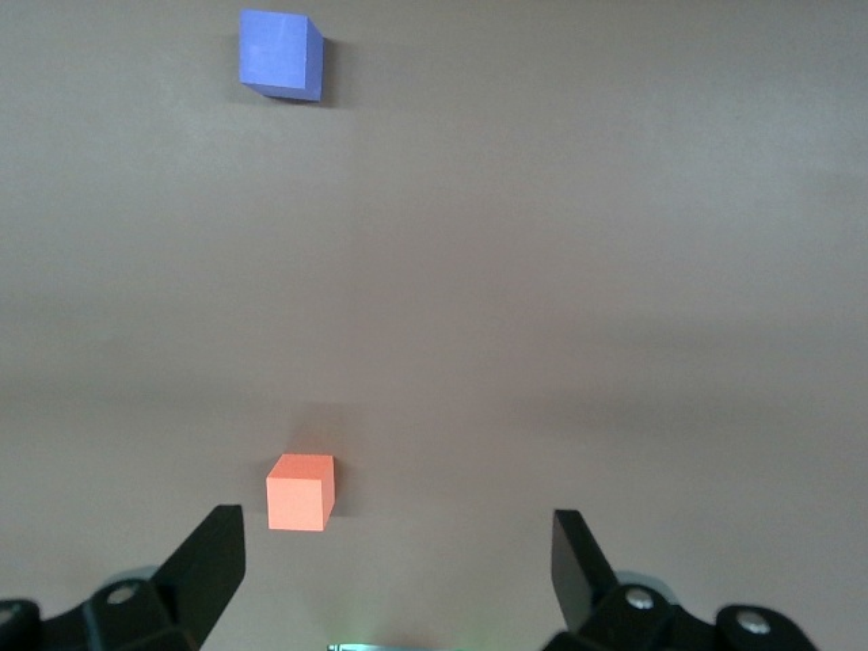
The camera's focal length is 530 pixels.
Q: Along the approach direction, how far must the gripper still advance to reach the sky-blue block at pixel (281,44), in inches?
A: 13.0 in.
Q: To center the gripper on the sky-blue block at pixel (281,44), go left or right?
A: Left.
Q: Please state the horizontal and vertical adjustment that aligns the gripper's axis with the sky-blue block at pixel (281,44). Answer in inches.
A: Left 4.9 in, up 10.8 in.
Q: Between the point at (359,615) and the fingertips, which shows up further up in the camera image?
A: The fingertips.
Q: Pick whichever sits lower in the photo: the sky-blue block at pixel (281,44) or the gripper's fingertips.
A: The gripper's fingertips.
